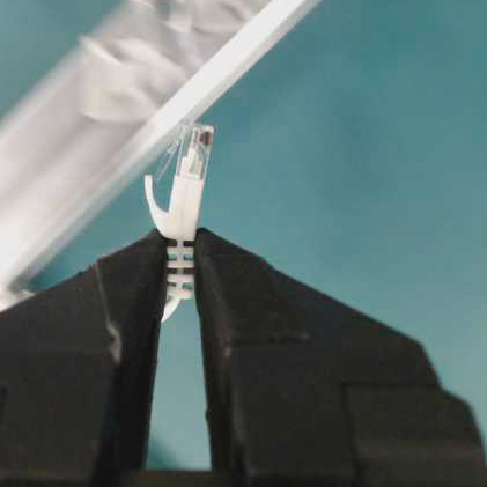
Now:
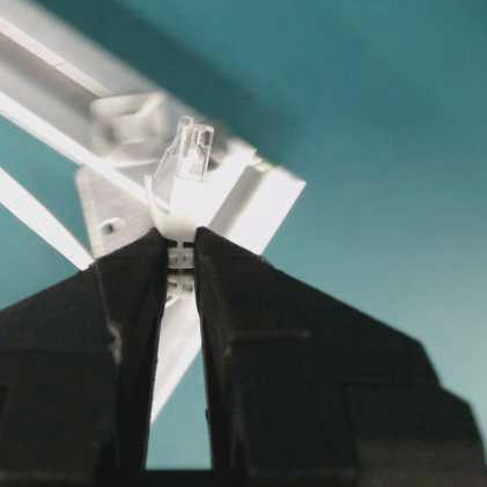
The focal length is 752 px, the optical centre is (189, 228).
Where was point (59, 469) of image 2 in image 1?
on the gripper
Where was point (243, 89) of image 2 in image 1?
out of view
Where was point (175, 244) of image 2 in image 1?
moved
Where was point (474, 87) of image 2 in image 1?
out of view
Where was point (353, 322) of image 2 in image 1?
on the gripper
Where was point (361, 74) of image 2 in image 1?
out of view
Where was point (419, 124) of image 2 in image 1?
out of view
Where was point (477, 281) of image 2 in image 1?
out of view
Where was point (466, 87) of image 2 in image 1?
out of view
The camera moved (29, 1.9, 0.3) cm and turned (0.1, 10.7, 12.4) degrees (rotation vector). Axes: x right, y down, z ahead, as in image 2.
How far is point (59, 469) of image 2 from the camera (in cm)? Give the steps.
Match in image 1: it moves with the camera, so can't triangulate
Estimated depth ≈ 6.8 cm
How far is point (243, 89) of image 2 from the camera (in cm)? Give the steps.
Match in image 1: out of view, so can't triangulate
Estimated depth ≈ 25.4 cm
